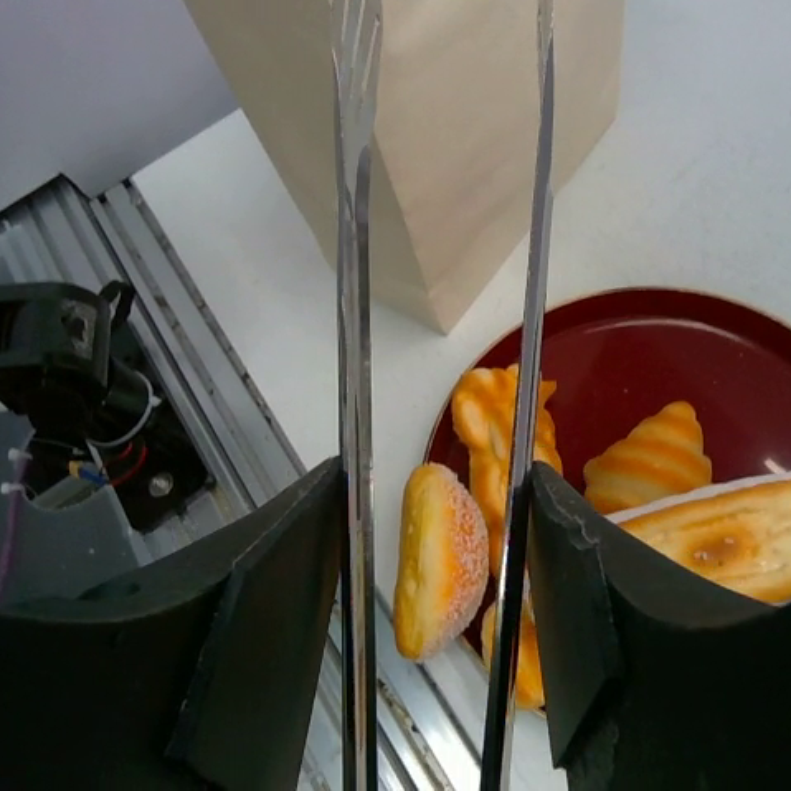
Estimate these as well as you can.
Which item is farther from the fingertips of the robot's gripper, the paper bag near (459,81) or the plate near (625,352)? the plate
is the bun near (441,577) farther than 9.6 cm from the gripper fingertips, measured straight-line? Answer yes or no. yes
